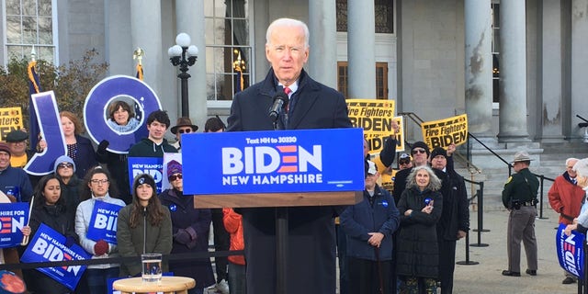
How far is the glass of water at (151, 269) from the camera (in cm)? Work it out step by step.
Opposite edges: (151, 253), (151, 282)
Real span parallel to the image plane ≈ 20.5 cm
Apparent span = 282 − 253 = 29 px
Focal length ≈ 840 px
Distance from the camera = focal length × real span ÷ apparent span = 840 × 20.5 ÷ 29 = 593.8 cm
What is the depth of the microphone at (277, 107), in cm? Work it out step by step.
Opposite edges: (286, 87), (274, 122)
Real span parallel to the image plane ≈ 16.3 cm
Apparent span = √((286 − 274)² + (122 − 87)²) = 37 px
Distance from the camera = focal length × real span ÷ apparent span = 840 × 16.3 ÷ 37 = 370.1 cm
